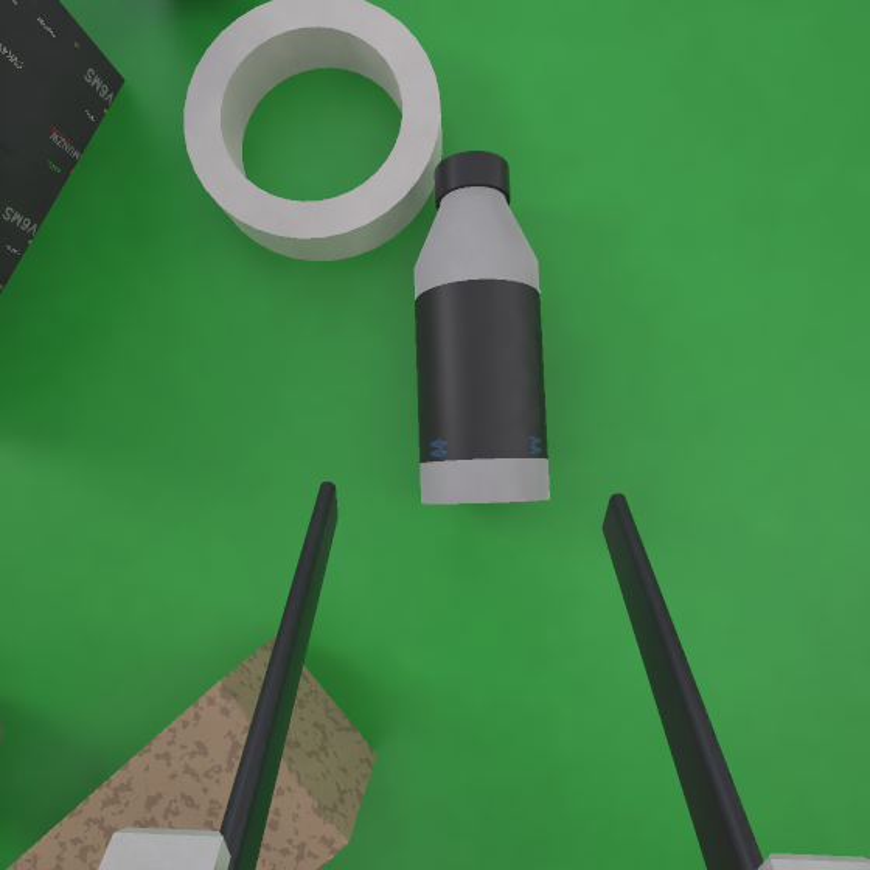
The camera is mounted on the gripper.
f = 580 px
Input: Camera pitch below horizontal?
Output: 84 deg
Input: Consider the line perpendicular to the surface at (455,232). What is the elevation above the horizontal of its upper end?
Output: 59 deg
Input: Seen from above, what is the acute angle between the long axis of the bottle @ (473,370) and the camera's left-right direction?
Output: 88 deg
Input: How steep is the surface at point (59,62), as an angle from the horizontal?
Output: 90 deg
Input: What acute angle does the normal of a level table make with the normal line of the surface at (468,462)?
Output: 15 deg
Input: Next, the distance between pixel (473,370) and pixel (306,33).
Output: 6.6 inches
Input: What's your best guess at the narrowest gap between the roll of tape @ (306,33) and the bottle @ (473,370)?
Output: 0.2 inches
